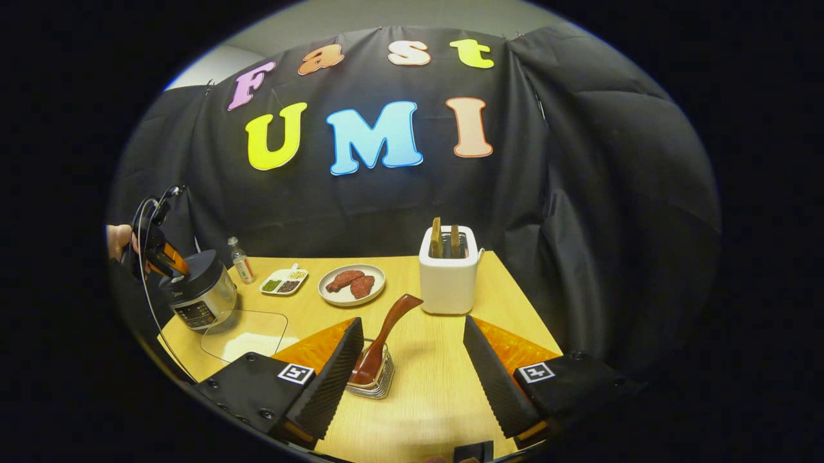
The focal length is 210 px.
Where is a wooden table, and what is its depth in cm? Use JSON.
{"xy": [444, 379], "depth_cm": 24.8}
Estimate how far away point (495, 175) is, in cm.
76.3
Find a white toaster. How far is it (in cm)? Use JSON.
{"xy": [449, 276], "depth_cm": 38.1}
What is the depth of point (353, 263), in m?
0.695
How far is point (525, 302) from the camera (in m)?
0.395
